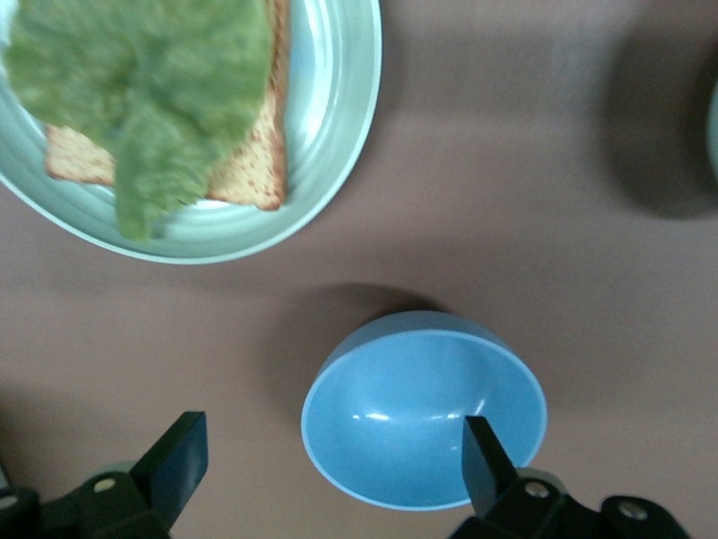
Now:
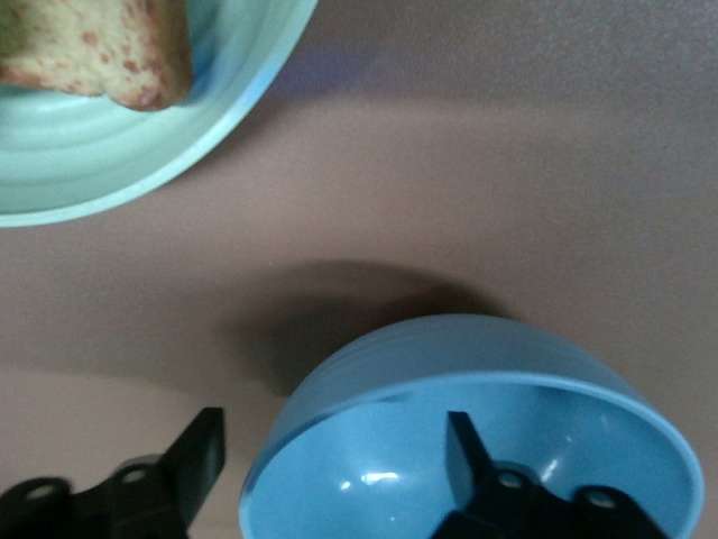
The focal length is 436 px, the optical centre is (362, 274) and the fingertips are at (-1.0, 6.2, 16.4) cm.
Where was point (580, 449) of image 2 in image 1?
[494, 396]
